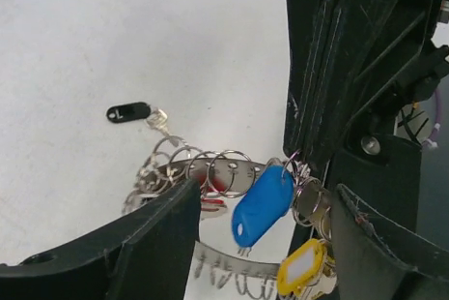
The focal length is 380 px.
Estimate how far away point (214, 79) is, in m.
0.500
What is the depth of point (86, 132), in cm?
41.1
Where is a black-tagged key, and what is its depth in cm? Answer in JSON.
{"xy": [128, 112], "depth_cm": 43.5}
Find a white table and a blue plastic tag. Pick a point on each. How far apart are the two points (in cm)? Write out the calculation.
White table: at (75, 16), depth ≈ 47.2 cm
Blue plastic tag: at (264, 200), depth ≈ 15.8 cm
Gap in the image plane ≈ 30.8 cm
Depth gap = 47.2 - 15.8 = 31.4 cm
Straight-line distance = √(gap in the image plane² + depth gap²) = √(30.8² + 31.4²) = 44.0 cm
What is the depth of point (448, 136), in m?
0.604
